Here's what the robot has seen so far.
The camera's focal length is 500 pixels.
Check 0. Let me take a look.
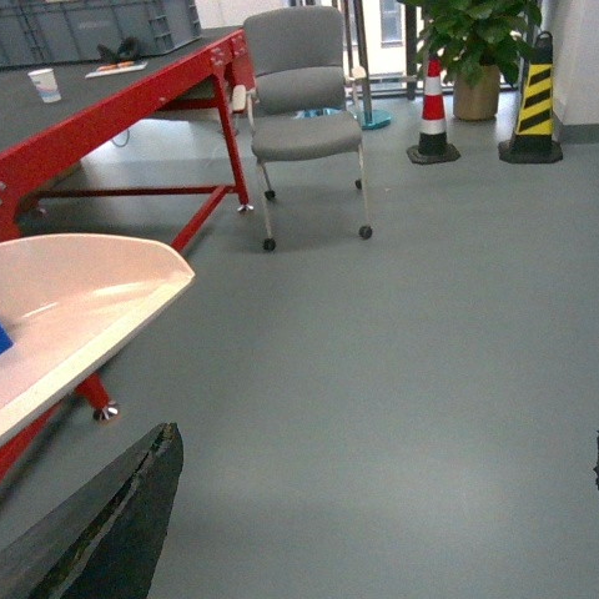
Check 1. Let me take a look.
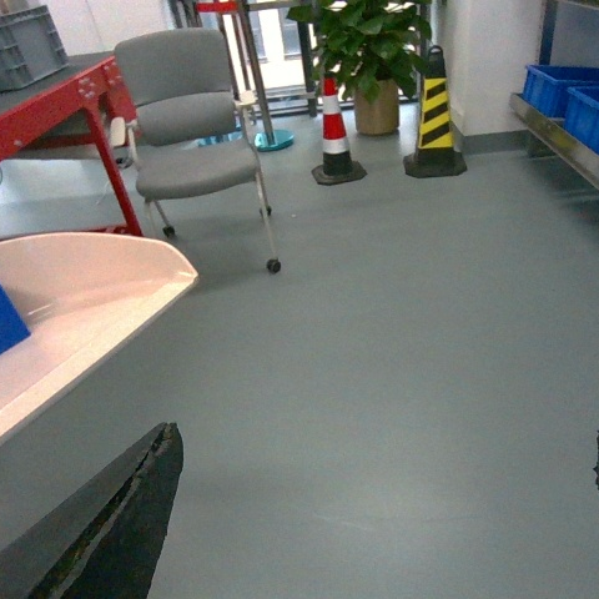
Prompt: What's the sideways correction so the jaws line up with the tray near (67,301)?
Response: 22.2 cm left

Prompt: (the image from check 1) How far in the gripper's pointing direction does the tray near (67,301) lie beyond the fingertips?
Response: about 25.7 cm

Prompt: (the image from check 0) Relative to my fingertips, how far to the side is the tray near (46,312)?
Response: 22.9 cm left

